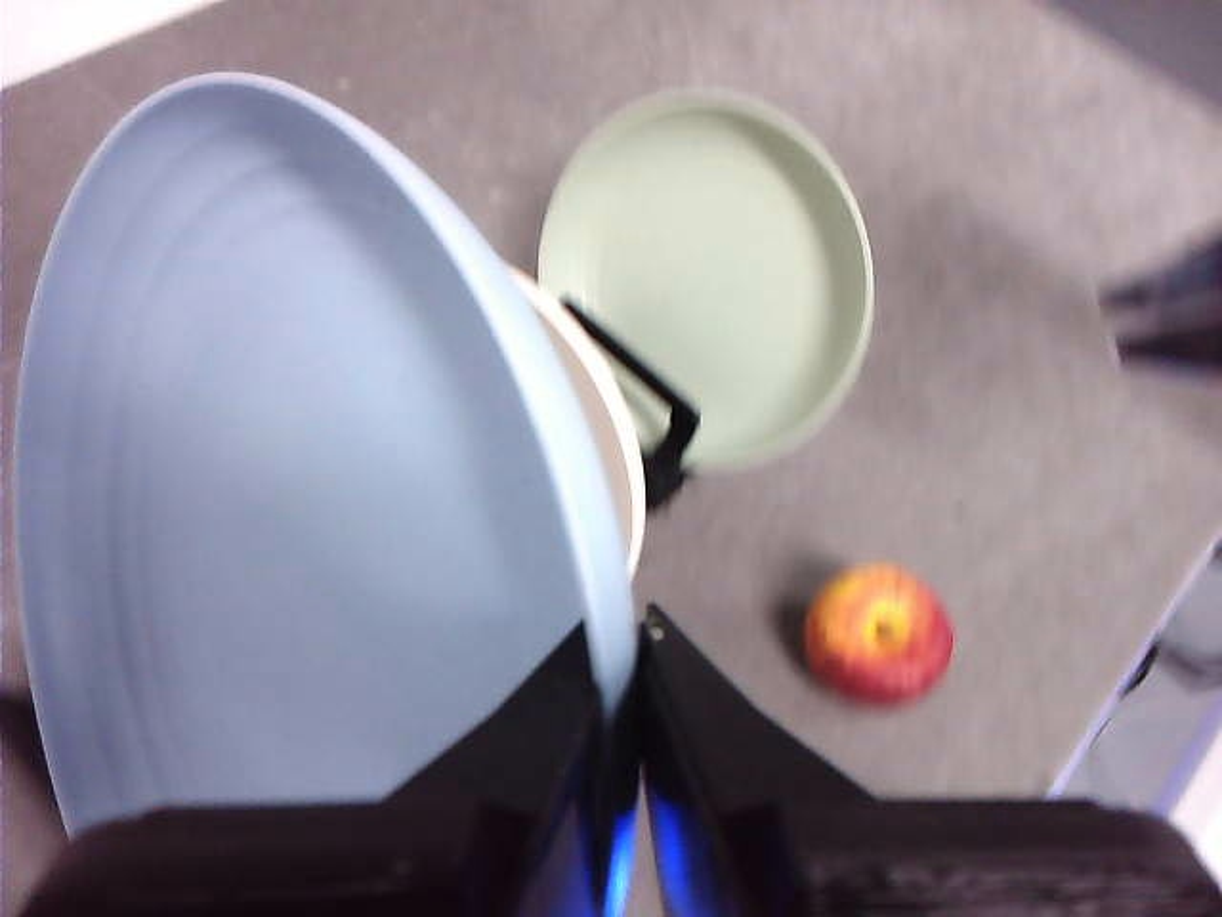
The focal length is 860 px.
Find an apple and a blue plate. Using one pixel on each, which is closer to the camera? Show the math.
Apple: at (881, 639), depth ≈ 43.4 cm
Blue plate: at (316, 516), depth ≈ 17.7 cm
Comparison: 17.7 < 43.4
Answer: blue plate
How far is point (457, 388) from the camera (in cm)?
15.1
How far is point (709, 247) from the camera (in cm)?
48.8
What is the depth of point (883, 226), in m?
0.656
